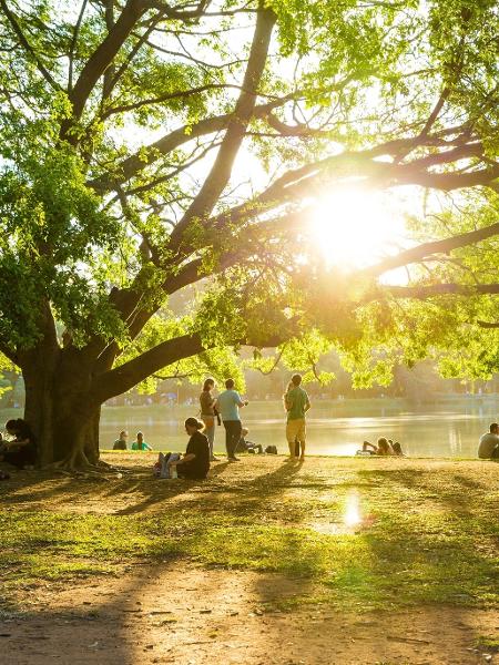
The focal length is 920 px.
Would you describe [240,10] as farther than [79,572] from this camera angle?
Yes

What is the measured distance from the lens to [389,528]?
30.5 ft

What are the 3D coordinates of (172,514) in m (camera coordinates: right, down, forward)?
(-0.88, 2.08, 10.42)

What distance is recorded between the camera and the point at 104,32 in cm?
1670

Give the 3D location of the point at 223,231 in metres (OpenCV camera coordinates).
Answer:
(-0.35, -1.35, 12.19)

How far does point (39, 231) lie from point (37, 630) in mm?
6244

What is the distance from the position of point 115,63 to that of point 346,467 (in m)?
8.83

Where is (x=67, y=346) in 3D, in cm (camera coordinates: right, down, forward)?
(-334, 25, 1677)

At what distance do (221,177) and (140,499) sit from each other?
6.52 m

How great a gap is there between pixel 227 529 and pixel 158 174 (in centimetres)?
983

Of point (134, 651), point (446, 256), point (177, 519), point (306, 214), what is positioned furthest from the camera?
point (446, 256)

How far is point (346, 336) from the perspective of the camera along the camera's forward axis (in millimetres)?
12266

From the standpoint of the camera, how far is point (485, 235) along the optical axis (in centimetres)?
1441

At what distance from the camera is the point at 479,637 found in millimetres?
5168

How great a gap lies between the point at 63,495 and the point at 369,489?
432 centimetres

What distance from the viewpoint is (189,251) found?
14641 mm

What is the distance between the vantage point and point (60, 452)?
16297 mm

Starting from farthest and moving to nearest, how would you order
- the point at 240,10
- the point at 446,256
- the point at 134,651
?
the point at 446,256 → the point at 240,10 → the point at 134,651

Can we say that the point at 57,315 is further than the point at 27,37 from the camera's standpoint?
No

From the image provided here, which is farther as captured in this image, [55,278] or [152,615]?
[55,278]

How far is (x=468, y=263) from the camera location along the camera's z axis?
20125mm

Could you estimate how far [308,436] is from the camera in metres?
47.8

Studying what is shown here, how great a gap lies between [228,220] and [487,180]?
4422 mm
